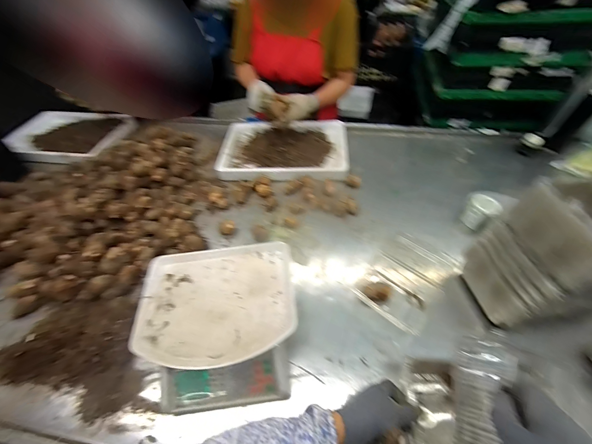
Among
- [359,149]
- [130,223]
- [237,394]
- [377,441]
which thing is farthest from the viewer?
[359,149]

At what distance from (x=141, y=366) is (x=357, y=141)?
1.034 meters

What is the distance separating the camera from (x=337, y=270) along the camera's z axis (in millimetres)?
691

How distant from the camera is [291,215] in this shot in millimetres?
805

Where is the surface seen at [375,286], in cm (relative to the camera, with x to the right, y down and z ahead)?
(18.7, 15.2, 61.9)

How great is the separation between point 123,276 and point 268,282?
0.412 metres

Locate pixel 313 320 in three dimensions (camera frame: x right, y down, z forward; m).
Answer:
(0.040, 0.230, 0.612)

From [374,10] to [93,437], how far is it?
8.921 feet

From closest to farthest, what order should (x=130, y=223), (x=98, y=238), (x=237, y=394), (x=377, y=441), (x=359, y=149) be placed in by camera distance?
(x=377, y=441)
(x=237, y=394)
(x=98, y=238)
(x=130, y=223)
(x=359, y=149)

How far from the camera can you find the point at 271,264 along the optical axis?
566 mm

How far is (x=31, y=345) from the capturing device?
22.72 inches

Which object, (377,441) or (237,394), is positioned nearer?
(377,441)

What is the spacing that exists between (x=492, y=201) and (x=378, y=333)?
18.70 inches

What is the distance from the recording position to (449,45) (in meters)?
0.962

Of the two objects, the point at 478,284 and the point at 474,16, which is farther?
the point at 474,16

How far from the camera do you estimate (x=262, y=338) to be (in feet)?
1.562

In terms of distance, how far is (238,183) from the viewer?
0.899 m

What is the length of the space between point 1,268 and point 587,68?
198.1cm

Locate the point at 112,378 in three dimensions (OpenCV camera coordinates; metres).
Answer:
(-0.385, 0.329, 0.550)

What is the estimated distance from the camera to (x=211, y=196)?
846 mm

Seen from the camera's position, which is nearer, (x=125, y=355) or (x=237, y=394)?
(x=237, y=394)

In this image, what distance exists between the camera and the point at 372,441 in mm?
391

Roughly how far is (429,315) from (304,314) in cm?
29.1
